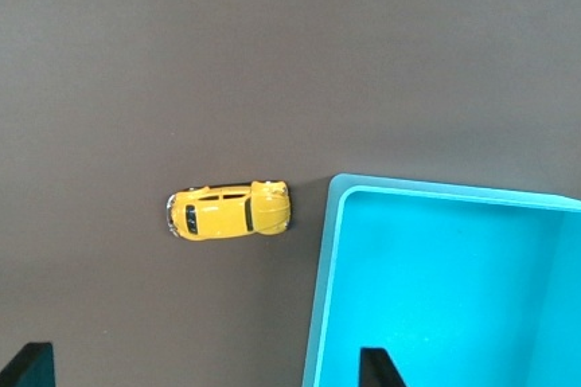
Placing a thin print of this photo face up on a lightbox and looking down, which side would the glossy turquoise plastic bin at x=503, y=297 appear on: right or left?

right

Right or left: which direction should I push the glossy turquoise plastic bin at x=503, y=297 to close its gap with the photo's centre line?

left

